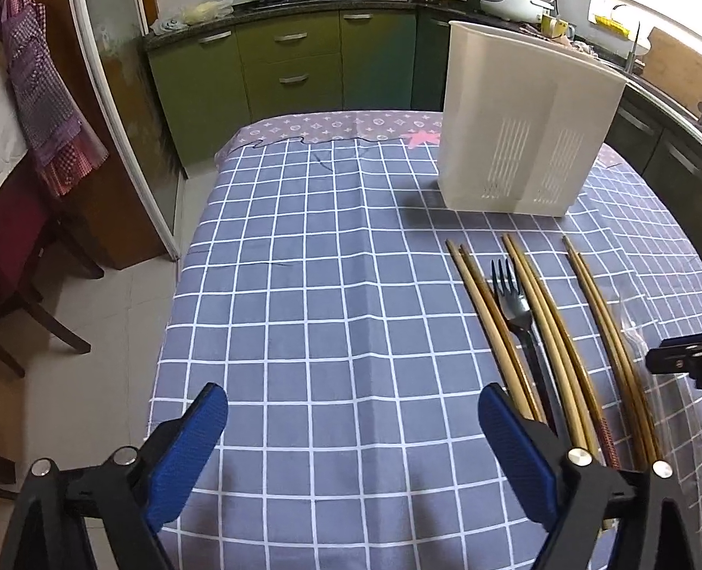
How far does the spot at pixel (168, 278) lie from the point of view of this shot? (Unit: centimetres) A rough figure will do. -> ~120 cm
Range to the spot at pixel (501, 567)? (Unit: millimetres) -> ~118 mm
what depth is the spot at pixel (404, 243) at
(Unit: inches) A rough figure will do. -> ~10 in
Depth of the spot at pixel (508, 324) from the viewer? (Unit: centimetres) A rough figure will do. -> ~21 cm
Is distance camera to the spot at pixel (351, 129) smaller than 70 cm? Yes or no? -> yes
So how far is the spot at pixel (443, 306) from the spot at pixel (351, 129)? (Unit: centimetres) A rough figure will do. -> ~27 cm
